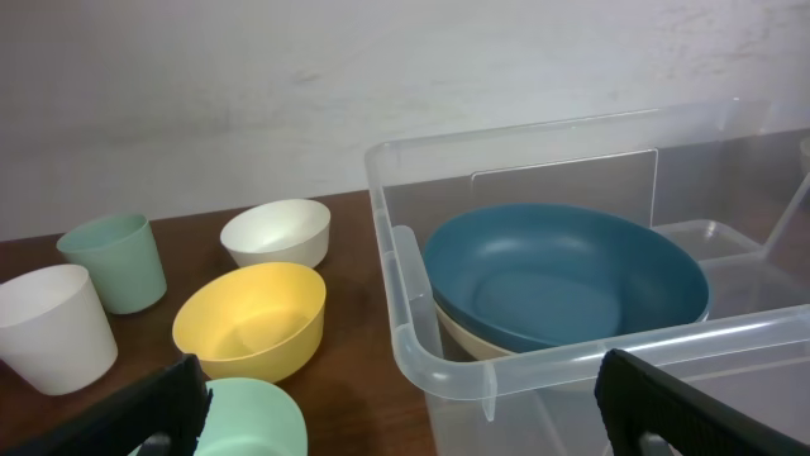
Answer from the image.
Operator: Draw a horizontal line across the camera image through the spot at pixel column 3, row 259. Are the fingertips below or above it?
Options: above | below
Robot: below
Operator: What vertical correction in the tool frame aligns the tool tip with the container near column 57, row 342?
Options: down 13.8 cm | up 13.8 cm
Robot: down 13.8 cm
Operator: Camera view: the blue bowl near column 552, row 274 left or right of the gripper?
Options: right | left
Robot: right
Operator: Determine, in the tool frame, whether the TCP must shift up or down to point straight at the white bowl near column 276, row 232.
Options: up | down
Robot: down
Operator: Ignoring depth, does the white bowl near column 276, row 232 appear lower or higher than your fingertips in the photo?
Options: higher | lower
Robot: higher
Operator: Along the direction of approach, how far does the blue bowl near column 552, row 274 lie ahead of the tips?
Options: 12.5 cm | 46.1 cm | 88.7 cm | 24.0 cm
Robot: 24.0 cm
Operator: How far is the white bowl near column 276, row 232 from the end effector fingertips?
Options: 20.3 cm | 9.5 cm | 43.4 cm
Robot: 43.4 cm
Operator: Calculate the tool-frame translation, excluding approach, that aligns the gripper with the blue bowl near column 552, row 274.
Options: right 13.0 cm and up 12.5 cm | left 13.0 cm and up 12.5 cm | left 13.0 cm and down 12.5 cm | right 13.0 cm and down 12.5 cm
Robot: right 13.0 cm and down 12.5 cm
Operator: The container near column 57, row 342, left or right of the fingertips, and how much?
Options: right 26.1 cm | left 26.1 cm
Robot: left 26.1 cm
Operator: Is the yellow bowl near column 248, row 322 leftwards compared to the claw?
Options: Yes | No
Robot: Yes
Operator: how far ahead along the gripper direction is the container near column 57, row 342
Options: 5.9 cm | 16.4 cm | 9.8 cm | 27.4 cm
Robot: 16.4 cm
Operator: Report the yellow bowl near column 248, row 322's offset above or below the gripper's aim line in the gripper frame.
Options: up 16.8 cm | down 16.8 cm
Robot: down 16.8 cm
